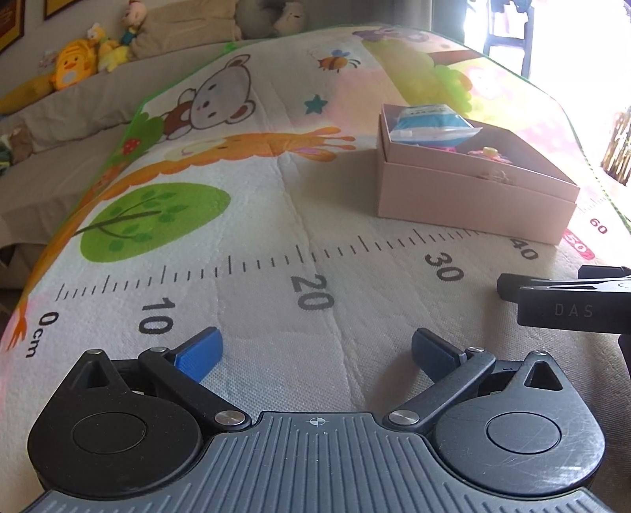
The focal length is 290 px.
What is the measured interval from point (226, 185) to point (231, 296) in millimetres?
162

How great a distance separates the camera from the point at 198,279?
19.1 centimetres

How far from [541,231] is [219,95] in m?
0.67

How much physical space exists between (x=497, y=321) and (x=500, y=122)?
0.45 meters

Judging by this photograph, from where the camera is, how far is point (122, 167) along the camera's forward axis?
0.55 metres

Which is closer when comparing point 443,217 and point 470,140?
point 443,217

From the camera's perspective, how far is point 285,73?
0.53m

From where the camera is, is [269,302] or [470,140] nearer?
[269,302]

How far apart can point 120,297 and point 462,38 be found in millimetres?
1392

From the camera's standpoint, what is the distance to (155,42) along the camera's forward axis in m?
0.81

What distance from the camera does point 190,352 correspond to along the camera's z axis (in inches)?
4.13

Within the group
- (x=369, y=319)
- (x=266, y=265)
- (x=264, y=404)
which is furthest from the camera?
(x=266, y=265)

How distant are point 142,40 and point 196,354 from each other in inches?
53.00

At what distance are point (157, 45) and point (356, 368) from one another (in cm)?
131.5

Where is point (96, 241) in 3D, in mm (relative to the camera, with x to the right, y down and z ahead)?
(-211, -18, 224)

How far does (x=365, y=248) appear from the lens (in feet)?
0.72

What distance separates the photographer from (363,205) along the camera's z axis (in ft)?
0.88

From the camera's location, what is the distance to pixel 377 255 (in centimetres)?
21.4

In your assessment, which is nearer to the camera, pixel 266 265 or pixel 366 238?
pixel 266 265

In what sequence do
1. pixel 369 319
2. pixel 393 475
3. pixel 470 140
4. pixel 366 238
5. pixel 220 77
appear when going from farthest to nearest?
1. pixel 220 77
2. pixel 470 140
3. pixel 366 238
4. pixel 369 319
5. pixel 393 475

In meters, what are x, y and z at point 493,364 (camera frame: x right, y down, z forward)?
(0.059, 0.035, 0.081)

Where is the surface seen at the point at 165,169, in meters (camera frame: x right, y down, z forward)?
(-0.196, -0.118, 0.336)

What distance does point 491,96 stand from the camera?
1.405ft
